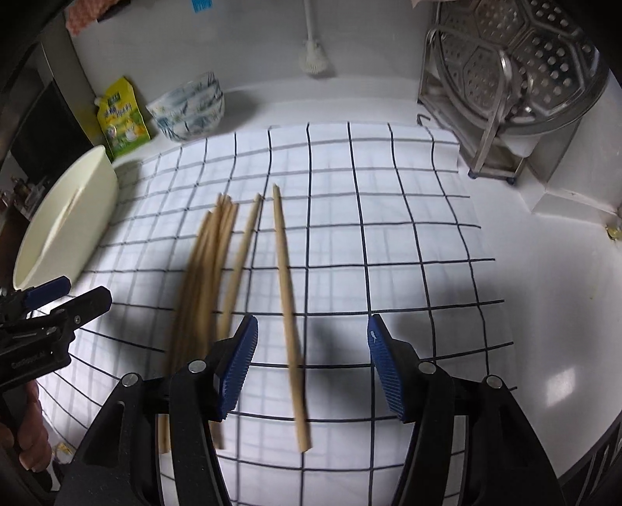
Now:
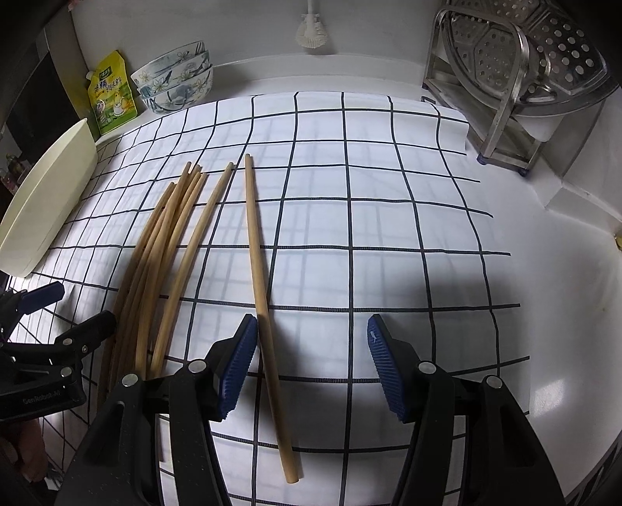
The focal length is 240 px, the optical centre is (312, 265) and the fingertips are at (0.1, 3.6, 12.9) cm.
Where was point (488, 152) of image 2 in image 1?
[477, 167]
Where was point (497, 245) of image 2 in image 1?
[483, 252]
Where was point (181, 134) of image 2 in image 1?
[204, 164]
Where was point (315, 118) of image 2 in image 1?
[327, 149]
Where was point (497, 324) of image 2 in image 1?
[484, 317]
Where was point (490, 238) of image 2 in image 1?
[478, 248]
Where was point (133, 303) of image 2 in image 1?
[188, 319]
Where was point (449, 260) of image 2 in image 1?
[444, 269]
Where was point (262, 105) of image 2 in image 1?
[278, 137]
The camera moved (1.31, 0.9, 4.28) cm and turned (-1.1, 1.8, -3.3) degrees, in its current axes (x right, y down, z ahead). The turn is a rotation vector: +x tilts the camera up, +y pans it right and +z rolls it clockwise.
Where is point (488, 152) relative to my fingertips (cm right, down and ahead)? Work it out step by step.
Match in image 1: (477, 167)
Lens distortion: too large to triangulate
Estimated depth ≈ 17.8 cm
Right of the camera ≈ 18.3 cm
Down from the camera ≈ -11.7 cm
From the fingertips = (right, down, depth) - fingertips = (18.3, -11.7, 17.8) - (0.1, 3.6, 12.9) = (18.2, -15.3, 4.9) cm
Between the fingers? no
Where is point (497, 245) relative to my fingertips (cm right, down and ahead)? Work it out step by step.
Match in image 1: (483, 252)
Lens distortion: too large to triangulate
Estimated depth ≈ 14.1 cm
Right of the camera ≈ 14.0 cm
Down from the camera ≈ -1.6 cm
From the fingertips = (right, down, depth) - fingertips = (14.0, -1.6, 14.1) - (0.1, 3.6, 12.9) = (13.9, -5.2, 1.2) cm
Between the fingers? no
